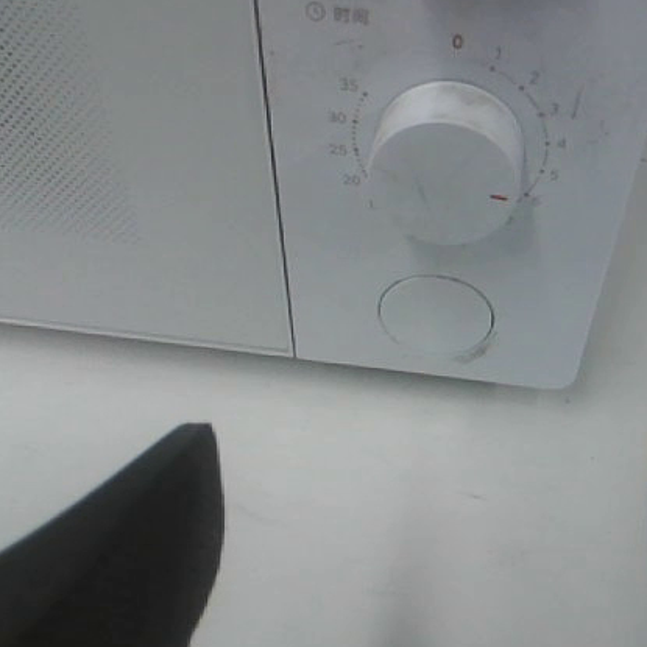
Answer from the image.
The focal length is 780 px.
1. After a 20 centimetres push forward along its pointing axis, is the end effector still shy of the flat round white button?
No
2. In this image, how far are the gripper's fingertips from the boxy white microwave oven? In cm, please. No need to be exact.
11
3. I'd like to know the vertical offset, gripper frame, from my fingers' line to the round white timer knob. In cm, please. No need to be exact.
up: 3
